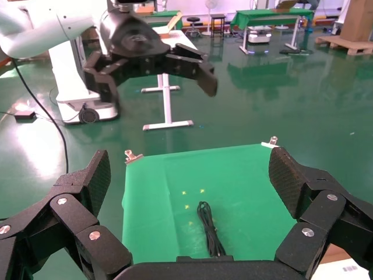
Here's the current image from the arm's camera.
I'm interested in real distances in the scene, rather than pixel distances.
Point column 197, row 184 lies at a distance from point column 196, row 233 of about 17 cm.
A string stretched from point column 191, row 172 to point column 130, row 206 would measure 22 cm.
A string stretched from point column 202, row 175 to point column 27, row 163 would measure 62 cm.
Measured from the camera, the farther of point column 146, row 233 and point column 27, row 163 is point column 27, row 163.
